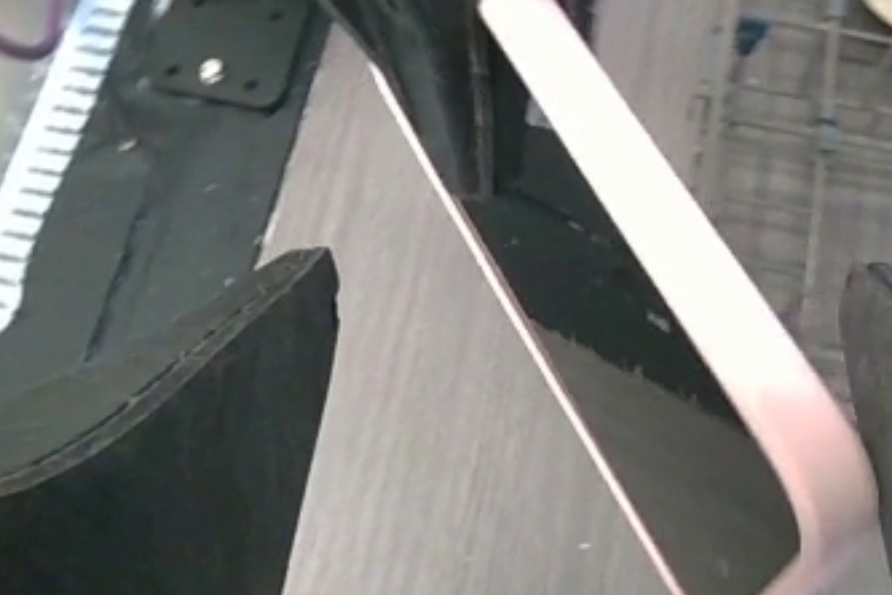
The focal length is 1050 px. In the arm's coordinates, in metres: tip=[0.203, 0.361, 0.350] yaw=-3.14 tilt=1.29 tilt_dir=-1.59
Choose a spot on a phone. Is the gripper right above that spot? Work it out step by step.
Phone: pixel (727, 454)
Where the gripper would land: (575, 325)
Error right in the picture ≈ 0.020 m
Error up in the picture ≈ -0.023 m
Picture right, in the arm's axes = (cos(yaw), sin(yaw)) = (cos(-3.14), sin(-3.14)) = (-1.000, -0.002)
Picture up, in the arm's axes = (-sin(yaw), cos(yaw)) = (0.002, -1.000)
Move = error right * picture right + error up * picture up = 0.020 * (-1.000, -0.002) + (-0.023) * (0.002, -1.000) = (-0.020, 0.023) m
New position = tip + move = (0.203, 0.361) + (-0.020, 0.023) = (0.183, 0.384) m
Distance to move = sqrt((-0.020)^2 + 0.023^2) = 0.030 m
Lined up (within 0.02 m)? 0.030 >= 0.02, so no
